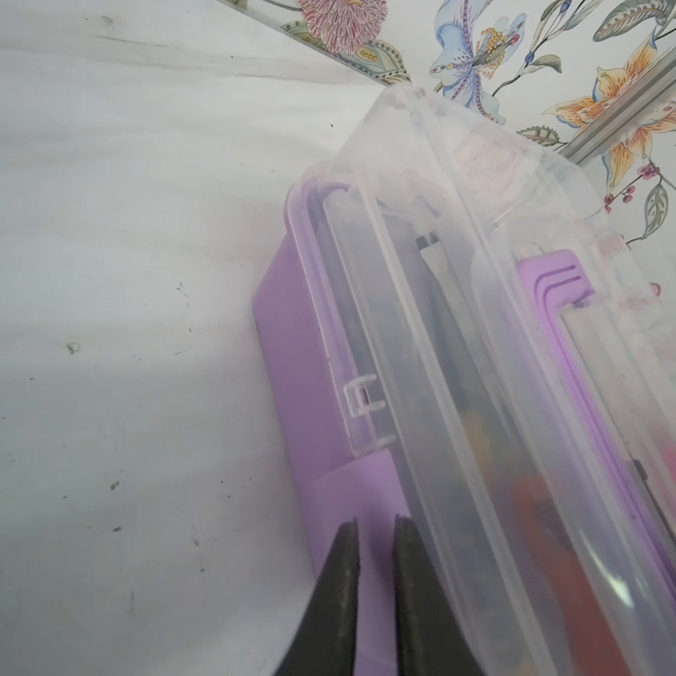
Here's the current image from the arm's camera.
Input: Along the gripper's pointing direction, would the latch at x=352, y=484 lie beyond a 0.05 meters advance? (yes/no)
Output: No.
